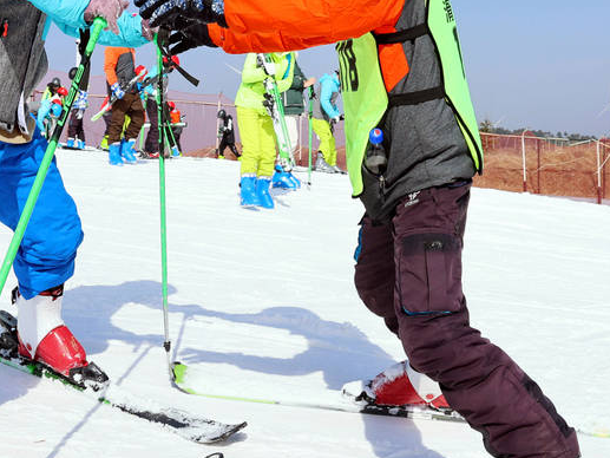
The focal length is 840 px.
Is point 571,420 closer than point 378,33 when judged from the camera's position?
No

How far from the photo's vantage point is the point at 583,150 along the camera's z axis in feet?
98.7

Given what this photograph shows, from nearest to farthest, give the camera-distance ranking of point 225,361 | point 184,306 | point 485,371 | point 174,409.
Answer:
point 485,371 < point 174,409 < point 225,361 < point 184,306

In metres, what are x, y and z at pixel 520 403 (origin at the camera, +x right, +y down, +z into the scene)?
(0.53, 0.43, 2.31)

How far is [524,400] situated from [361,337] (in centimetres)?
273

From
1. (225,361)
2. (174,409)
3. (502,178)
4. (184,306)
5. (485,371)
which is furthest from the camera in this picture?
(502,178)

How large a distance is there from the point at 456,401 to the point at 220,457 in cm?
77

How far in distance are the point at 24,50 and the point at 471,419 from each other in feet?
6.09

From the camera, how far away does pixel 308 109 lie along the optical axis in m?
14.5

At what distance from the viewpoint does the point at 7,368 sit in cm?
358

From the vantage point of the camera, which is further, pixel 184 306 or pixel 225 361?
pixel 184 306

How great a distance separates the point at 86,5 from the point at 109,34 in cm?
27

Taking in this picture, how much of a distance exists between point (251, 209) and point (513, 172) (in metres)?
19.0

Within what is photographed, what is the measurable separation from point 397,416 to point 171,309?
6.16 feet

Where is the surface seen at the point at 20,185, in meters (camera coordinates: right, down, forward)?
(-1.06, -0.16, 3.03)

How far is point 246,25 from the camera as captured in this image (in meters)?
2.35

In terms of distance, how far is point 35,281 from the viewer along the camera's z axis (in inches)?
130

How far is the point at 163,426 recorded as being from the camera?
3.08 m

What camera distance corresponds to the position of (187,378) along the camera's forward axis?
378 cm

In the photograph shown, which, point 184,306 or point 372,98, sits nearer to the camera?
point 372,98

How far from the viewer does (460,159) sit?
8.25 ft

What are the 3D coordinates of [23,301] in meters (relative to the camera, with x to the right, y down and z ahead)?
(-1.19, 0.32, 3.47)

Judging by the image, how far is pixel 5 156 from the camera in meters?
2.86
